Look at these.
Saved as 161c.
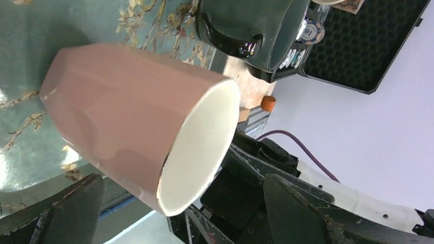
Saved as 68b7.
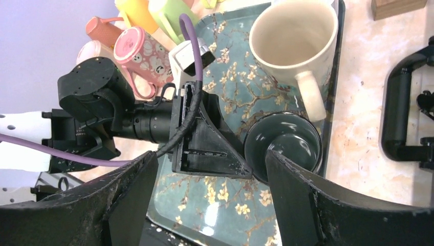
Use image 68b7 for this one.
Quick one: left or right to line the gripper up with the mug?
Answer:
right
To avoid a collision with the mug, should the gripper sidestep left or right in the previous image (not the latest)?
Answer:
right
